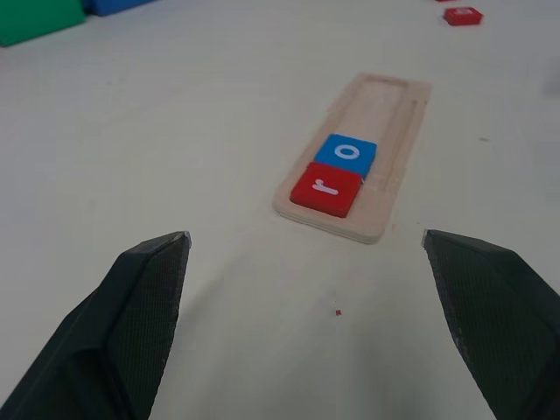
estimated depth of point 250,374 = 12 cm.
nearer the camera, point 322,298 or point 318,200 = Point 322,298.
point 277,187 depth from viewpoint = 20 cm.
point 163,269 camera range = 8 cm.
